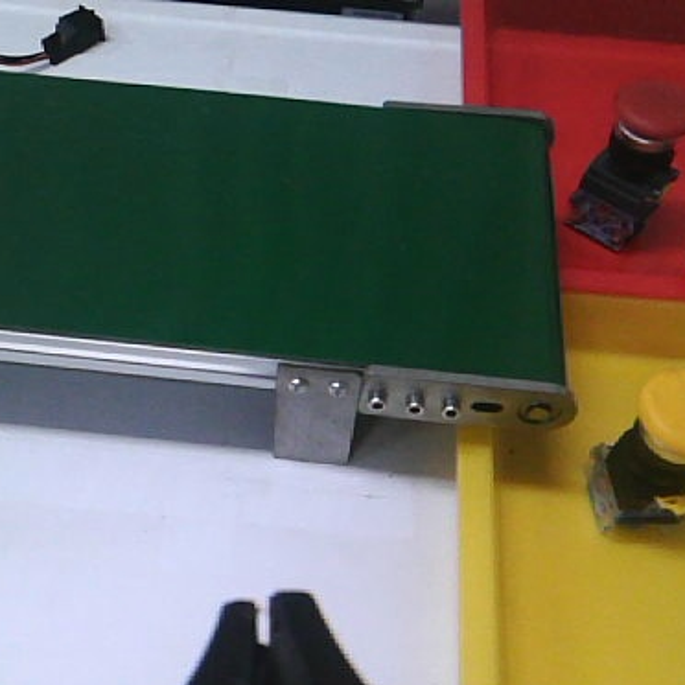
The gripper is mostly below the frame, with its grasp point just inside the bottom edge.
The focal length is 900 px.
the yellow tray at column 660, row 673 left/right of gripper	right
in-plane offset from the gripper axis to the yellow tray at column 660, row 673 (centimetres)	right by 15.0; down by 14.3
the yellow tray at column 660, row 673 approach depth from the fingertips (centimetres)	19.9
